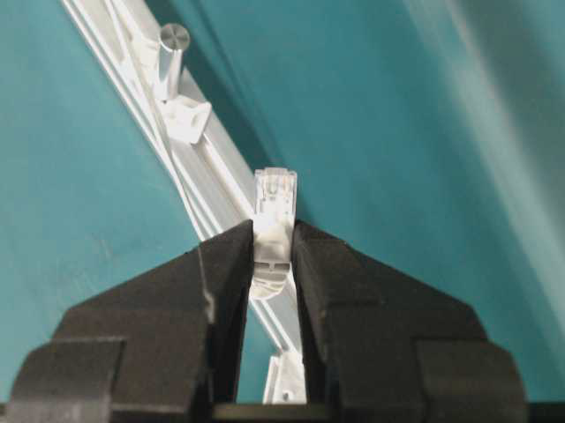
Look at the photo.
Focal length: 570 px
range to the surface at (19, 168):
27.6 centimetres.
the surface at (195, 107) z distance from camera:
26.8 centimetres.
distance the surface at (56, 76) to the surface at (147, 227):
9.0 centimetres.
